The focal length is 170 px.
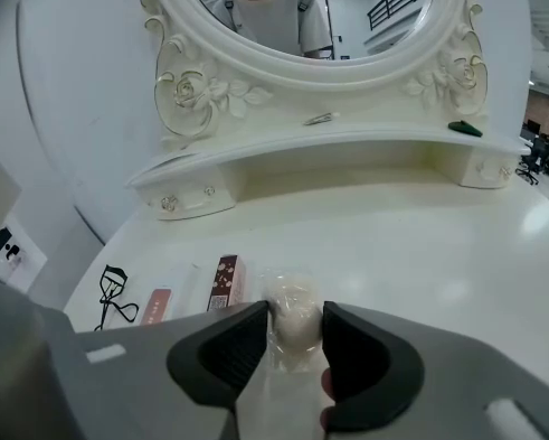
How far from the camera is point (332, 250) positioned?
0.531 feet

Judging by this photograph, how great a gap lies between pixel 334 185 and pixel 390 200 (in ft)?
0.30

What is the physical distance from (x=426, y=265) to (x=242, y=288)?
174 mm

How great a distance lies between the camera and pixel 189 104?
249 millimetres

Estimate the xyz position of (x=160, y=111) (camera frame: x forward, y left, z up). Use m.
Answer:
(0.265, 0.224, 0.204)

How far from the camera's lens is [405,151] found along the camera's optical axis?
0.840 feet

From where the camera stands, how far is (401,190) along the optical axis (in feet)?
0.69

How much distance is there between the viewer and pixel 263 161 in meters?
0.32

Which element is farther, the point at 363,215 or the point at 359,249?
the point at 363,215

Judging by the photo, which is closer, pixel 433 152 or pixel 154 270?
pixel 154 270

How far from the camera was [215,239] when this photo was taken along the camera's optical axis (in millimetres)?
217

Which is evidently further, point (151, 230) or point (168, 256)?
point (151, 230)

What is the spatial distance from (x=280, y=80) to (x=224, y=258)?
264 millimetres

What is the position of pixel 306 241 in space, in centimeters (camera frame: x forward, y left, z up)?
(17.9, -3.5, -2.3)

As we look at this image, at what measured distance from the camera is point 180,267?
0.17 meters

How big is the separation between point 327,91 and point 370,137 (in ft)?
0.40

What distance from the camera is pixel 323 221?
19.9cm

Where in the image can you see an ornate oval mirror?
[314,6]
